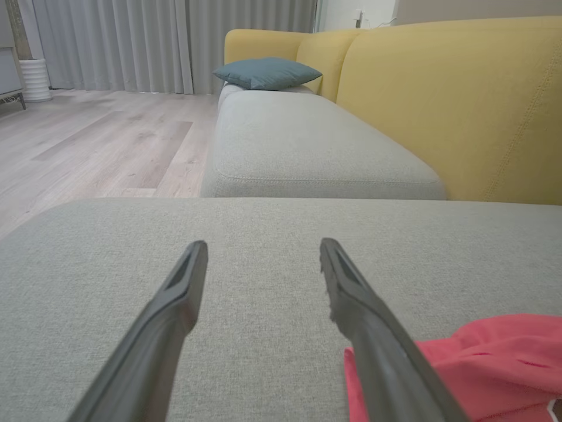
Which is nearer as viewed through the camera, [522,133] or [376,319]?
[376,319]

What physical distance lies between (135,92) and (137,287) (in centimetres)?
374.9

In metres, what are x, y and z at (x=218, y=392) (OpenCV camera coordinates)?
(-0.041, 0.120, 0.180)

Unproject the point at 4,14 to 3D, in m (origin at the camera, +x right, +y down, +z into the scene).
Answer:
(-2.496, -1.796, 2.351)

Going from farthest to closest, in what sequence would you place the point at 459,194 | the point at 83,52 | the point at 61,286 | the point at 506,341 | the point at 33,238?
the point at 83,52 → the point at 459,194 → the point at 33,238 → the point at 61,286 → the point at 506,341

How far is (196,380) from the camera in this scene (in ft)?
0.606

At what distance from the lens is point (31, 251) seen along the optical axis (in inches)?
11.47

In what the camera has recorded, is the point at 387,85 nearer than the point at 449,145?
No

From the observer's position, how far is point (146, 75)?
3.307 metres

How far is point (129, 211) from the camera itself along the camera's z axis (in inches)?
14.82

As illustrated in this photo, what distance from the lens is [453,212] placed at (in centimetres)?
43.7

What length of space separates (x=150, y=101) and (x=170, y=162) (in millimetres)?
1798

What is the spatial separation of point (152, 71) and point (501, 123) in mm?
3631

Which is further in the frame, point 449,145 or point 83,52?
point 83,52

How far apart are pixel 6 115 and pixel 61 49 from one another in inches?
56.68

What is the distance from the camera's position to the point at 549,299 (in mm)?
276

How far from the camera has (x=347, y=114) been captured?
3.809 ft

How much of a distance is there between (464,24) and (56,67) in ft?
13.308

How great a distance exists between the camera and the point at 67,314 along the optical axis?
221mm

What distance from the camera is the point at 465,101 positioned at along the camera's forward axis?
0.692 m

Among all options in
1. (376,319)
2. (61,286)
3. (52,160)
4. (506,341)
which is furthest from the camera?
(52,160)

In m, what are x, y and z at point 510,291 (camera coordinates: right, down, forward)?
(0.223, 0.078, 0.281)

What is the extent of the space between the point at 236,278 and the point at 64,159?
164.8cm
